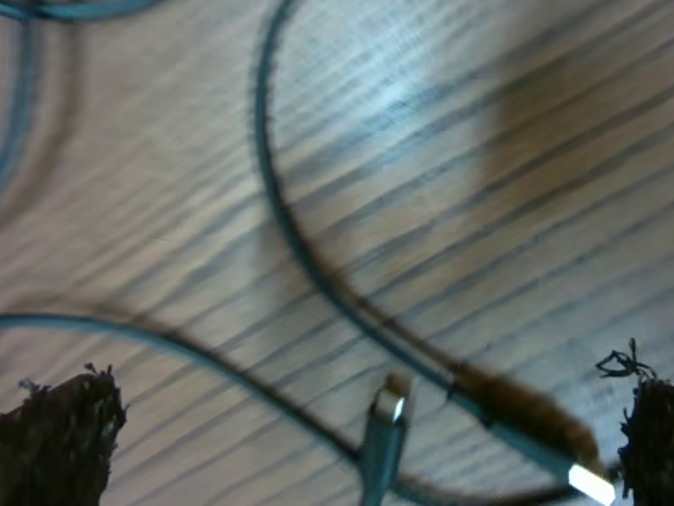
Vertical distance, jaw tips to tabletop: 0.05 meters
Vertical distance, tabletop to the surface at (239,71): 0.00 meters
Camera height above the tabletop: 0.14 meters
